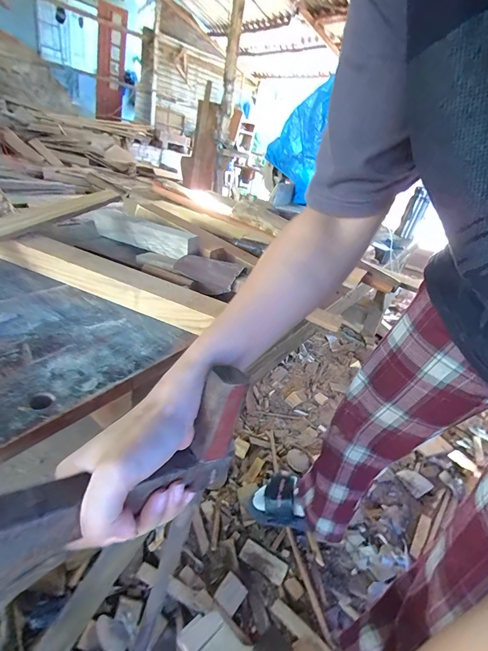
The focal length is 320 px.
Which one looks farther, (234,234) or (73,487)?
(234,234)

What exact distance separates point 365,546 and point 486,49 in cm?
109.2

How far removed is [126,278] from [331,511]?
0.691m

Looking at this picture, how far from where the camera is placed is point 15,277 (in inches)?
17.55

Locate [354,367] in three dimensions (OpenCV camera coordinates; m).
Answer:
(0.591, 0.223, 1.728)

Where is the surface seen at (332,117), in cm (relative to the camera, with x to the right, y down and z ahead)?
(7.3, -17.1, 26.6)

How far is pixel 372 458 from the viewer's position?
2.056 ft

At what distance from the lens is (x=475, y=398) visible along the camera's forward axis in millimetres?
468

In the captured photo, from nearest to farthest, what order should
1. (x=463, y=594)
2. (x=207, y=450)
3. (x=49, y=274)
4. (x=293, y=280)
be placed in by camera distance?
1. (x=207, y=450)
2. (x=293, y=280)
3. (x=463, y=594)
4. (x=49, y=274)

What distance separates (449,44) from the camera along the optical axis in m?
0.167

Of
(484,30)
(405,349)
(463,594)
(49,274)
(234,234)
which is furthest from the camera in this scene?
(234,234)

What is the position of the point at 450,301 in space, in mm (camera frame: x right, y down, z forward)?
(274, -32, 428)

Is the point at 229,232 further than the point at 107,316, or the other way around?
the point at 229,232

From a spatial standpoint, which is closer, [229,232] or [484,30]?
[484,30]

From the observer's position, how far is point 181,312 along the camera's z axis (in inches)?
16.49

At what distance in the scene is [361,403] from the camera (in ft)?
1.970

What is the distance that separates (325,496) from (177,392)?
66.2 cm

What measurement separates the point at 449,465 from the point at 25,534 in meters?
1.403

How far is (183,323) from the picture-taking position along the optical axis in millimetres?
427

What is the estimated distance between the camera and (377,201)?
292 mm

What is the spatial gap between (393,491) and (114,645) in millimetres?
891

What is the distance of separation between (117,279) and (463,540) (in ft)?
1.757

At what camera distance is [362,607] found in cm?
81.7
